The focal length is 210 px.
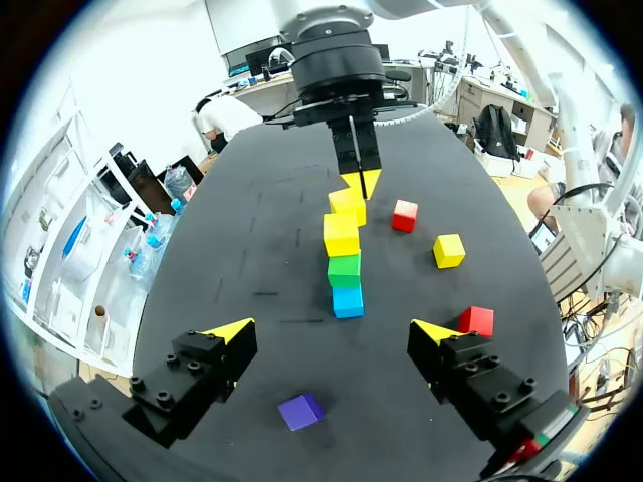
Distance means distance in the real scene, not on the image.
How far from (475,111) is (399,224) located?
1.874 metres

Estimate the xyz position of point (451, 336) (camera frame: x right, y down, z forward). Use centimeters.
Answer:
(5.1, 3.9, 7.3)

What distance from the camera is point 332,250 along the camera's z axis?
0.638ft

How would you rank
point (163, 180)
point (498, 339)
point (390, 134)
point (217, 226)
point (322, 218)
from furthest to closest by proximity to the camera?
point (163, 180), point (390, 134), point (217, 226), point (322, 218), point (498, 339)

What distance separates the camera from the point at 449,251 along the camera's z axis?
0.219 m

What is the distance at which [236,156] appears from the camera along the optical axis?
0.517 m

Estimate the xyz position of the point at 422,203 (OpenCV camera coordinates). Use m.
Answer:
(0.144, -0.067, 0.309)

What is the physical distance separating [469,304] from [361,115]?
9.43 inches

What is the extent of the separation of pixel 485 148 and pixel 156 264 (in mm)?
2440

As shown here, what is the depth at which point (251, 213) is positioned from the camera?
352mm

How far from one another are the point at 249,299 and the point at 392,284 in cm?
18.0

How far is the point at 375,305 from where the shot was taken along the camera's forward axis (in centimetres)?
22.9

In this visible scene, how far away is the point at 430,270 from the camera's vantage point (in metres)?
0.242

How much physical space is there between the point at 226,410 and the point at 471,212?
44.4cm

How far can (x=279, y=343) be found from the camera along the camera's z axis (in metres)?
0.217

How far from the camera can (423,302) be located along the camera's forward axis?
22.1 centimetres

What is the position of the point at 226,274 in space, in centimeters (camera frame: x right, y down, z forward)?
(-15.4, 4.3, 28.3)

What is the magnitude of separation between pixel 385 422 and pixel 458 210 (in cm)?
31.0

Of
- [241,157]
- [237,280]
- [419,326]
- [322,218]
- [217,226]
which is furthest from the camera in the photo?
[241,157]

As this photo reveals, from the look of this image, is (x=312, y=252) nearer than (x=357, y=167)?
No

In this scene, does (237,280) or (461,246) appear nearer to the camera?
(461,246)

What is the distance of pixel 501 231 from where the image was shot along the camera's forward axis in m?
0.255

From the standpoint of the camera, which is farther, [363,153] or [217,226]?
[217,226]
